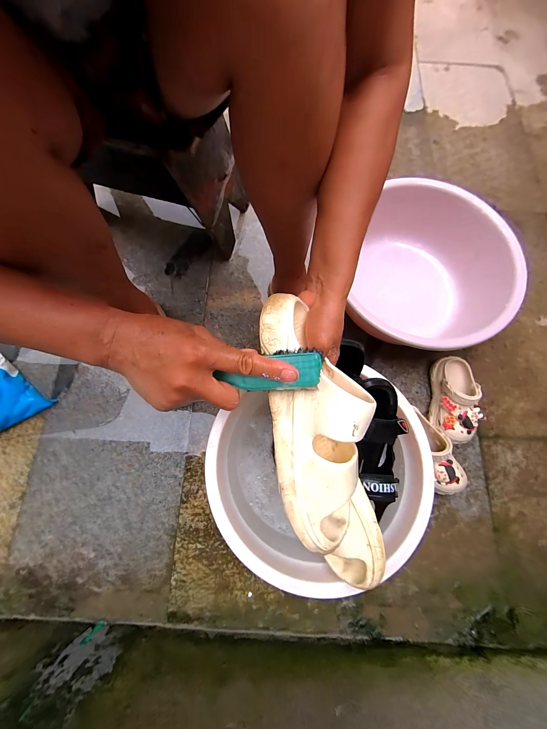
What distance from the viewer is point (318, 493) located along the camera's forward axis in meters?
0.251

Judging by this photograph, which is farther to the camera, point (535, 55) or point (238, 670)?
point (535, 55)

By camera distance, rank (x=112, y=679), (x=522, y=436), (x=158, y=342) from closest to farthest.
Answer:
(x=158, y=342) → (x=112, y=679) → (x=522, y=436)

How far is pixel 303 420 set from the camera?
26.6 cm

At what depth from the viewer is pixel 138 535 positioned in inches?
19.17

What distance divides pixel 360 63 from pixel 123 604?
803 mm

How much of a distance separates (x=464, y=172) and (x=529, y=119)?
28.1 centimetres

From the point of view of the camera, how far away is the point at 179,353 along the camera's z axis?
221 mm

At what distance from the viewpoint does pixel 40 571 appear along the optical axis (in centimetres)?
46.5

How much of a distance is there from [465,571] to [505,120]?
1201mm

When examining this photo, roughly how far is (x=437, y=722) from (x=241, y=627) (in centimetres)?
28.4

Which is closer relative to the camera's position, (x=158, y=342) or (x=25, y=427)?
(x=158, y=342)

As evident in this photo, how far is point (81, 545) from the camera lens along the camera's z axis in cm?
47.7

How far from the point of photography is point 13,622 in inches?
17.24

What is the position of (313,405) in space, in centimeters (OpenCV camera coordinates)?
(4.0, 4.2, 26.5)

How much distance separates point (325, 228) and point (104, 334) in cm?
26.5

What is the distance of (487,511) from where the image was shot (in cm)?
50.1

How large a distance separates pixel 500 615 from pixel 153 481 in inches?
25.76

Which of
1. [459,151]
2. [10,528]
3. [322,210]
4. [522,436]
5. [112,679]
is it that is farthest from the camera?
[459,151]

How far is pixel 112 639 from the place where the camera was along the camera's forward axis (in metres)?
0.415

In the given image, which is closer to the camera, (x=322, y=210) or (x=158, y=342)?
(x=158, y=342)

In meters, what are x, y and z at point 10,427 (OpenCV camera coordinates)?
(-0.523, 0.125, 0.521)

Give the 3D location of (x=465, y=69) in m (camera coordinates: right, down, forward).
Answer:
(0.562, -0.865, 0.766)
